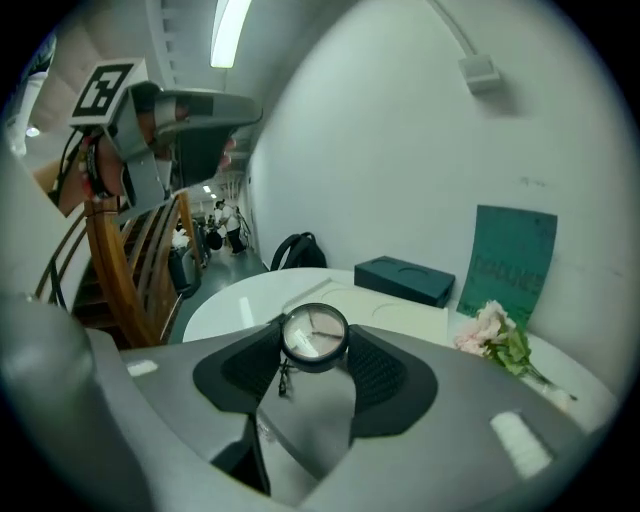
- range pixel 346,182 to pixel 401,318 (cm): 55.4
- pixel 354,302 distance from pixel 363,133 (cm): 56.9
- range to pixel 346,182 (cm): 59.3
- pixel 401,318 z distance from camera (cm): 20.0
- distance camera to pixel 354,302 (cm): 25.4
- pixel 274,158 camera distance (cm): 132.2
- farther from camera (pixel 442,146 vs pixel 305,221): pixel 305,221
